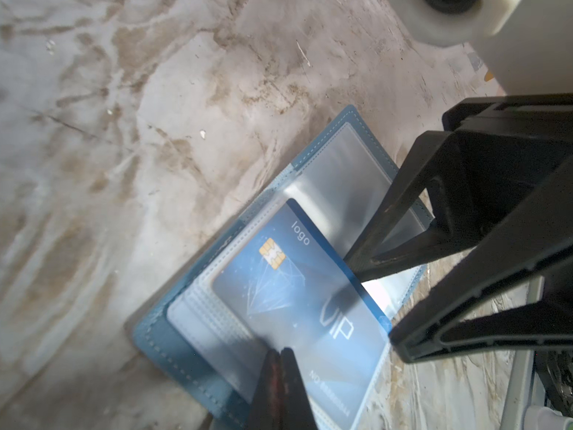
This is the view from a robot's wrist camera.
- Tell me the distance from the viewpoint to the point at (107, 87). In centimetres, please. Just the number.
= 9.5
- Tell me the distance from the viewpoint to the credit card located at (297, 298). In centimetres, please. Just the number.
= 10.3
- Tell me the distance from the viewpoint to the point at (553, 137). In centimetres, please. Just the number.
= 8.6
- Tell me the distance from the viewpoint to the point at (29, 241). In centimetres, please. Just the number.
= 7.0
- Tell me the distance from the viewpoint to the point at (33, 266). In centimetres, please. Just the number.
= 6.9
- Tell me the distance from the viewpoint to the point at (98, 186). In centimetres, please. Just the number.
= 8.4
